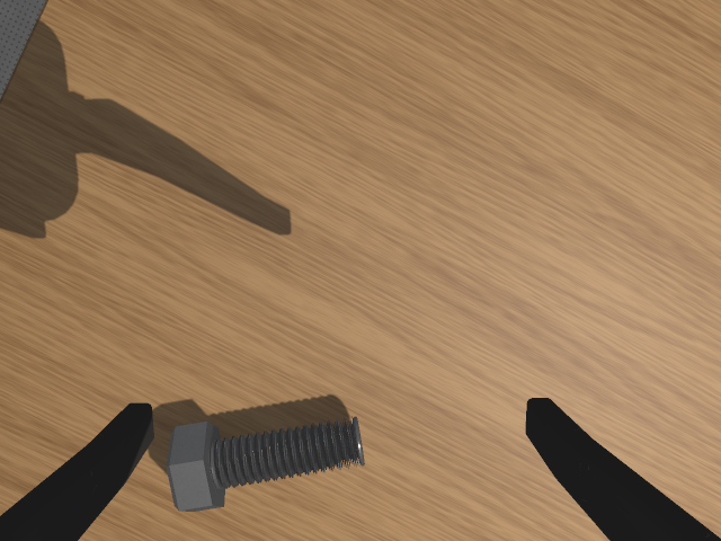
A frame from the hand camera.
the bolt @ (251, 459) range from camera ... 23.3 cm.
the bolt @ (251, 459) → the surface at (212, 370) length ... 4.1 cm.
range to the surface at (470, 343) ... 25.6 cm.
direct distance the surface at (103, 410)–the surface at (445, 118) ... 18.4 cm.
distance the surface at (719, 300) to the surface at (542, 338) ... 7.4 cm.
